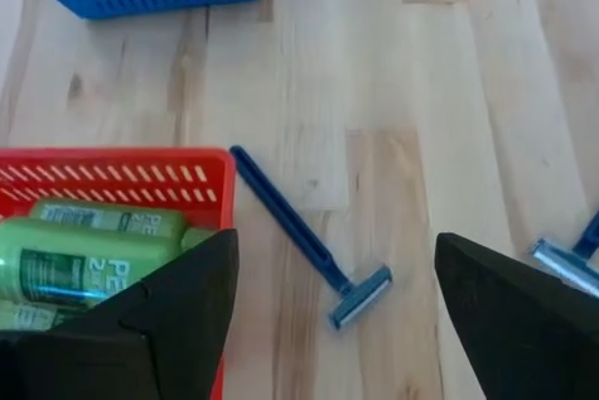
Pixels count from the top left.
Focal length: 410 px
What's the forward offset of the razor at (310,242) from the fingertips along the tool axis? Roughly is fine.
9 centimetres.

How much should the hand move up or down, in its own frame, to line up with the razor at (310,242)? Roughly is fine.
Down: 5 centimetres.

